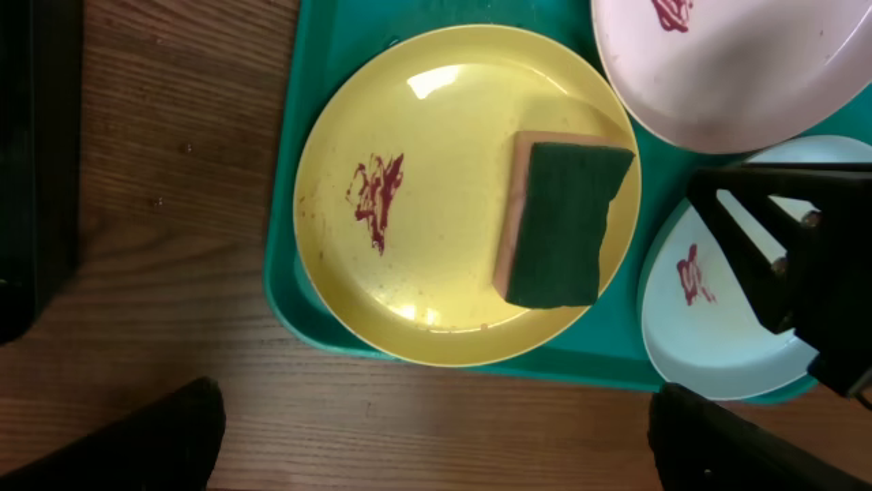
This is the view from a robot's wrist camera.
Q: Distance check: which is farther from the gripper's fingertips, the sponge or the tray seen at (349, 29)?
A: the tray
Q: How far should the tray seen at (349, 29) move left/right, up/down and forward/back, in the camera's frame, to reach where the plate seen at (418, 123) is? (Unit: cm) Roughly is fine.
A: right: 3 cm, down: 4 cm, forward: 2 cm
